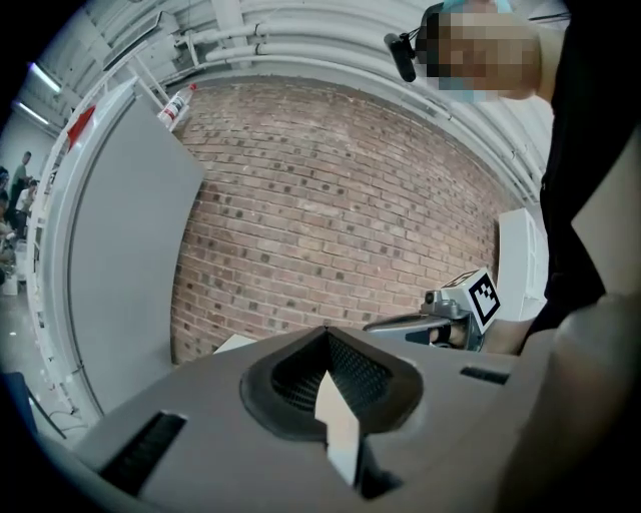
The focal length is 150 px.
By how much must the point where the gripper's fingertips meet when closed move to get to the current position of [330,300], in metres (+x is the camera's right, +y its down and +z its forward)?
(0.030, 0.166, 0.591)

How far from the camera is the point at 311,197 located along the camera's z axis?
2.353 feet

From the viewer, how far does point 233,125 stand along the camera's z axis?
0.688 m

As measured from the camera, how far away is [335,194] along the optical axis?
0.731m

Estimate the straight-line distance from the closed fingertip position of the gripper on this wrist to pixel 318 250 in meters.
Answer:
0.602

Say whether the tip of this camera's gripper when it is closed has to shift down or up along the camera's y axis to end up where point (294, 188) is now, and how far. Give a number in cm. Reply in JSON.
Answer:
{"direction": "up", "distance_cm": 37.9}

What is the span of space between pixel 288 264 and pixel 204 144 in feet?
2.993

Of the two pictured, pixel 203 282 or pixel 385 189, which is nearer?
pixel 203 282

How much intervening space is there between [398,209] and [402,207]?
0.033 metres

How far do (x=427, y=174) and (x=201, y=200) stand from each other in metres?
1.366

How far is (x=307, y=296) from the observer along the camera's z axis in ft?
2.264

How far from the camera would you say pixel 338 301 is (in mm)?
705

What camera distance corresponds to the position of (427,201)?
0.800 metres

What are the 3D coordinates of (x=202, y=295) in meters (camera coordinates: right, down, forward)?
(-0.597, 0.206, 0.627)

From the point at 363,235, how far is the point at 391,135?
74.7 cm

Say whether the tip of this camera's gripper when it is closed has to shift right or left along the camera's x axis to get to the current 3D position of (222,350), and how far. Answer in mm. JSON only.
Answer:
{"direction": "left", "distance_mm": 411}

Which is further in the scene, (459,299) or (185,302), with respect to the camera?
(185,302)

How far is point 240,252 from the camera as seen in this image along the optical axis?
66.4 cm

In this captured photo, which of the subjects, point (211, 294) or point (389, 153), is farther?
point (389, 153)

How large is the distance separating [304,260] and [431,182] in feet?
3.118

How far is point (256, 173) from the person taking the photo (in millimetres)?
692

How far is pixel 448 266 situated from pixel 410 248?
0.335m

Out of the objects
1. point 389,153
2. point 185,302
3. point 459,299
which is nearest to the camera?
point 459,299

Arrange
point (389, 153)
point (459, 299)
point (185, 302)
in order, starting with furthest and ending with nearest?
point (389, 153)
point (185, 302)
point (459, 299)

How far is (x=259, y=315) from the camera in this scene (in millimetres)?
658

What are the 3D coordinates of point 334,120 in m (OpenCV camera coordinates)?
(0.075, -0.836, 0.760)

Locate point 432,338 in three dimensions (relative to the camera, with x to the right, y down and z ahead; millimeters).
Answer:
(141, 108, 154)
